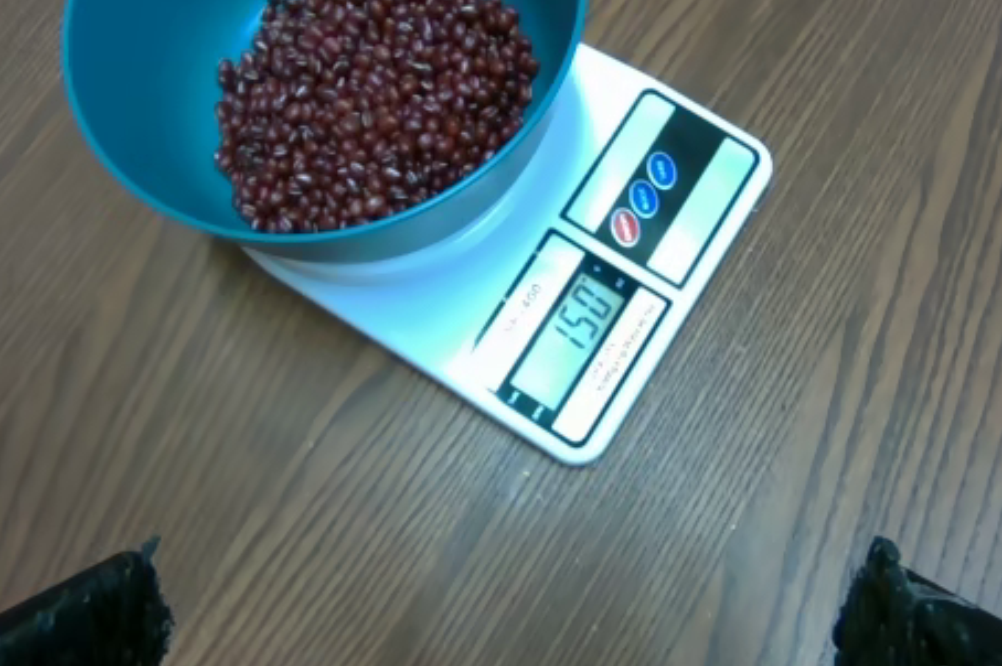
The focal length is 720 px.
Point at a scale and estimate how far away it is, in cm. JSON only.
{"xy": [530, 309], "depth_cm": 27.6}
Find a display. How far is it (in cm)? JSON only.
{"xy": [566, 342], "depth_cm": 27.4}
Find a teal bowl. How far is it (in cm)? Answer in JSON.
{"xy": [164, 9], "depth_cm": 26.0}
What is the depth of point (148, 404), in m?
0.302
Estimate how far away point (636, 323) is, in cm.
27.5
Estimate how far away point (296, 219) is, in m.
0.255
